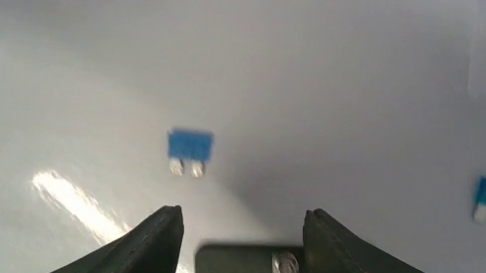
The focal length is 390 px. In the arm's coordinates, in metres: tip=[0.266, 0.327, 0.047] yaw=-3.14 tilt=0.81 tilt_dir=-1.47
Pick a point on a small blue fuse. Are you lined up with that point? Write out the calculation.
Small blue fuse: pixel (188, 145)
Where the gripper would land if lowered vertically: (246, 202)
Offset right in the picture: about -0.027 m
Offset up in the picture: about 0.027 m
Picture right, in the arm's axes = (cos(yaw), sin(yaw)) = (cos(-3.14), sin(-3.14)) = (-1.000, -0.002)
Picture up, in the arm's axes = (-sin(yaw), cos(yaw)) = (0.002, -1.000)
Move = offset right * picture right + offset up * picture up = -0.027 * (-1.000, -0.002) + 0.027 * (0.002, -1.000) = (0.027, -0.027) m
New position = tip + move = (0.266, 0.327) + (0.027, -0.027) = (0.293, 0.300) m
Distance to move = sqrt(0.027^2 + (-0.027)^2) = 0.038 m
Lined up (within 0.02 m)? 0.038 >= 0.02, so no
